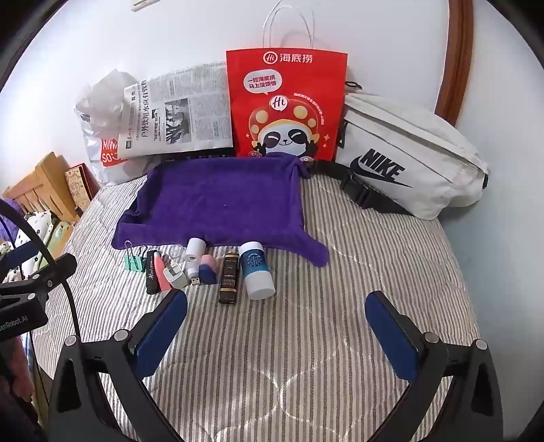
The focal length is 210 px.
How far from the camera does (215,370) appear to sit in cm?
20.6

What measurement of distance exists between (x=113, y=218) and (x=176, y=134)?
9.63 inches

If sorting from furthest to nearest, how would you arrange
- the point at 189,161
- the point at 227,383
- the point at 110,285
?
the point at 189,161
the point at 110,285
the point at 227,383

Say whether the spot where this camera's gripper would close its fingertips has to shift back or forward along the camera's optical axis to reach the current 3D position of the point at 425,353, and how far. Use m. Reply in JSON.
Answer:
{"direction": "back", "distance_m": 0.076}

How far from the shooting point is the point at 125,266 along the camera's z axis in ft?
0.971

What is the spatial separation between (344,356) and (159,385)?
24.1 cm

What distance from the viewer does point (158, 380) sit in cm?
18.6

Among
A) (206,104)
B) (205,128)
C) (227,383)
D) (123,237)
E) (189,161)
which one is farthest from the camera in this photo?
(189,161)

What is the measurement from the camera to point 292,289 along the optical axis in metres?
0.281

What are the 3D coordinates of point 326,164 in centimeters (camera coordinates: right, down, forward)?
(11.2, -14.7, 44.1)

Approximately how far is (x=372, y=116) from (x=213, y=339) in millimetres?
452

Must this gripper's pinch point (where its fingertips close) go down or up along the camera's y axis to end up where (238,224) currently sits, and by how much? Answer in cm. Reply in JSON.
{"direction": "up", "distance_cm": 4.6}

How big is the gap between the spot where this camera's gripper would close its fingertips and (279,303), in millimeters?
152

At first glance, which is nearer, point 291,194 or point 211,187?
point 291,194

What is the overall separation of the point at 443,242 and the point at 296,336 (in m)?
0.350

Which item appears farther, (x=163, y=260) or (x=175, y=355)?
(x=163, y=260)

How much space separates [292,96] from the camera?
351mm

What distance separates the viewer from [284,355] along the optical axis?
0.221 meters

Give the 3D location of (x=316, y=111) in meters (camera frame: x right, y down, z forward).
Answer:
(0.081, -0.240, 0.366)

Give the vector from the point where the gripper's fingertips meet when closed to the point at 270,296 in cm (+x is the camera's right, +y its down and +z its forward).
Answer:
(-0.9, 5.4, 14.6)

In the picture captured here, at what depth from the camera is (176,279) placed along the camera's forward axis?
262 mm

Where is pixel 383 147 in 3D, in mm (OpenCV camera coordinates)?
(206, -159, 343)

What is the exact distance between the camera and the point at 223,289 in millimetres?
273

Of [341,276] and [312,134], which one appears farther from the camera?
[312,134]

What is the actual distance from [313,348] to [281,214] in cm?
22.7

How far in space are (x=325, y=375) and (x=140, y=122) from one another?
57.9 centimetres

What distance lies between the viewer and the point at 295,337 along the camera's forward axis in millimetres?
237
